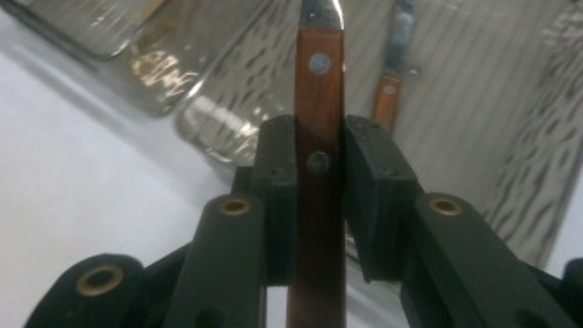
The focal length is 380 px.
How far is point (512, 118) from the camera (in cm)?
24.1
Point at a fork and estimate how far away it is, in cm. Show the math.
Pixel: (320, 85)
Opposite edges: (295, 119), (342, 119)
Apparent size = 342 - 295 = 47 px
True size ≈ 1.1 cm
Depth = focal length × true size / apparent size = 380 × 1.1 / 47 = 8.9 cm
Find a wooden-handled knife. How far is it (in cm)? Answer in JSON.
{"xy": [394, 59], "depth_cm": 25.7}
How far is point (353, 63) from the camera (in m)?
0.257
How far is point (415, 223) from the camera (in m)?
0.067
